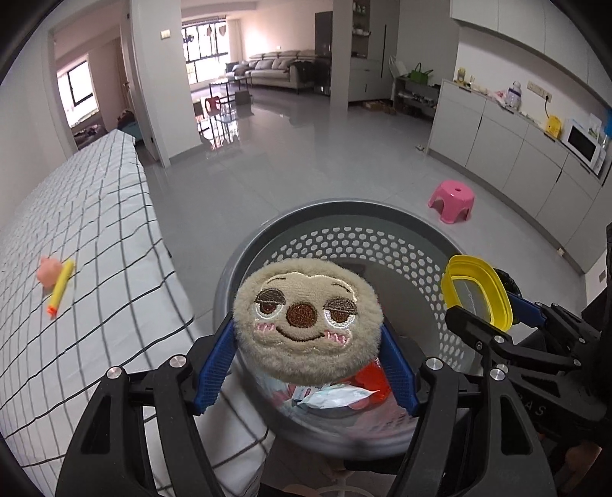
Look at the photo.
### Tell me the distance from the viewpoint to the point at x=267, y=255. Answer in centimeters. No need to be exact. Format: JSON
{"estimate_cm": 25}

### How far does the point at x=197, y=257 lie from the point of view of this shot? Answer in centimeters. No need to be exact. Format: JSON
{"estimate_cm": 114}

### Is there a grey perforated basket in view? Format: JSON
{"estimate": true}

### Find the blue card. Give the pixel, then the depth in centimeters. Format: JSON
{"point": null, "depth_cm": null}

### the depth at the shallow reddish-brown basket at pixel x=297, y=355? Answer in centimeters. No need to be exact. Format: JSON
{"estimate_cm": null}

